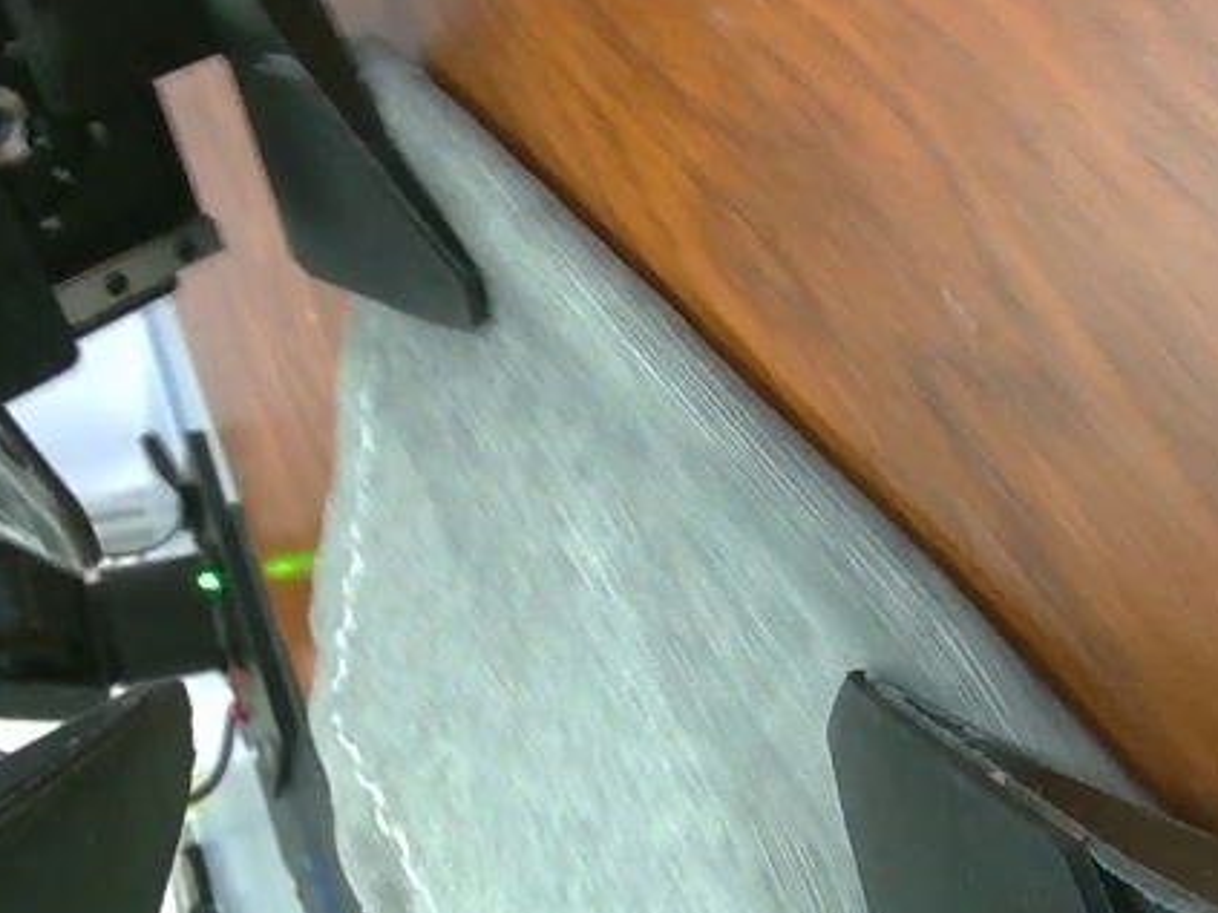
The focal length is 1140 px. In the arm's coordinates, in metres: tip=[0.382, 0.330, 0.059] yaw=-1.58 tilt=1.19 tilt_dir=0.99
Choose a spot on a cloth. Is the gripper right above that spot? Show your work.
Cloth: pixel (603, 594)
Where the gripper would land: (769, 642)
Gap right in the image ≈ -0.049 m
Gap up in the image ≈ -0.010 m, ignoring height (the point only appears above the landing spot because of the viewpoint)
Image right, in the arm's axes = (cos(yaw), sin(yaw)) = (cos(-1.58), sin(-1.58)) = (-0.009, -1.000)
Image up, in the arm's axes = (-sin(yaw), cos(yaw)) = (1.000, -0.009)
Move = gap right × image right + gap up × image up = -0.049 × (-0.009, -1.000) + (-0.010) × (1.000, -0.009) = (-0.010, 0.049) m
Target = tip + move = (0.382, 0.330) + (-0.010, 0.049) = (0.372, 0.379) m
Distance to move = √((-0.010)² + 0.049²) = 0.050 m
Lined up (within 0.02 m)? 0.050 ≥ 0.02, so no
